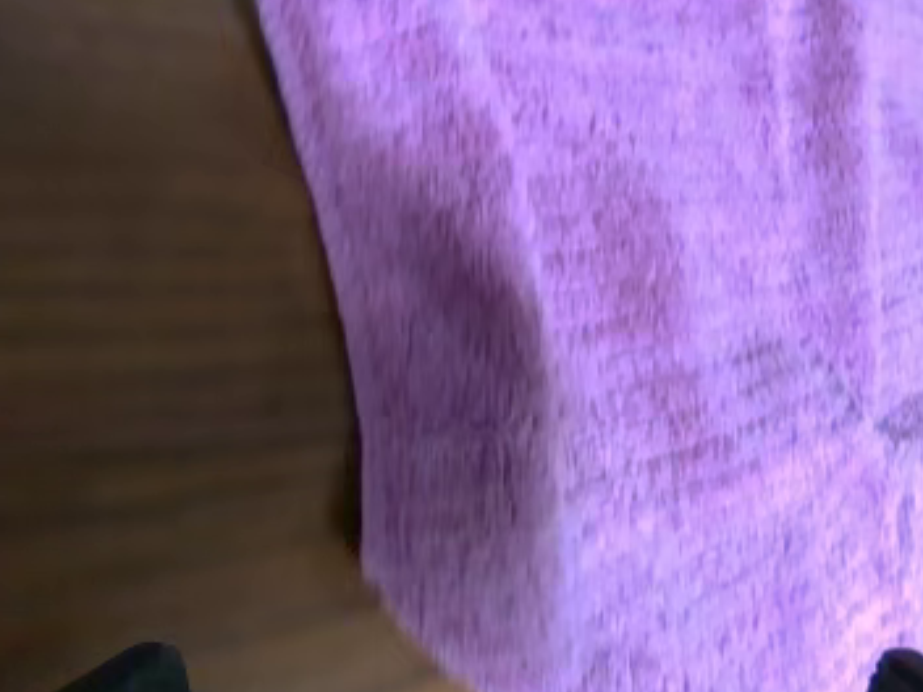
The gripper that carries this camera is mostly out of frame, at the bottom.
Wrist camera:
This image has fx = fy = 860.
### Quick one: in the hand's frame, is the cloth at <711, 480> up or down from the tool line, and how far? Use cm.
down 2.8 centimetres

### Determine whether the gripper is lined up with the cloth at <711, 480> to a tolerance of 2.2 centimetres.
nope

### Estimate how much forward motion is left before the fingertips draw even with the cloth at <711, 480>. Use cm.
roughly 8.8 centimetres

